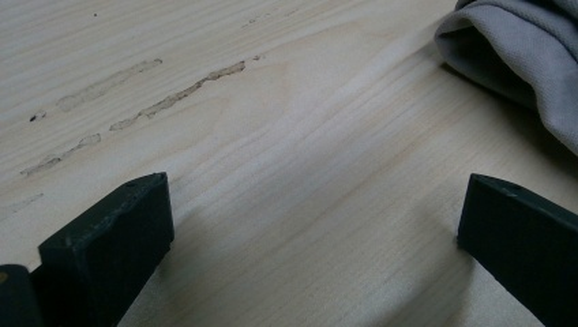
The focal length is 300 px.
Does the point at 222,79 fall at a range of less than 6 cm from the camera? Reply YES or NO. NO
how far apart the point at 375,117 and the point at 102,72 12.2 cm
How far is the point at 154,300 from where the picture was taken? 9.2 cm
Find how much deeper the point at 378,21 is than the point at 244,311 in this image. 5.6 cm
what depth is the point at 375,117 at 12.2 cm
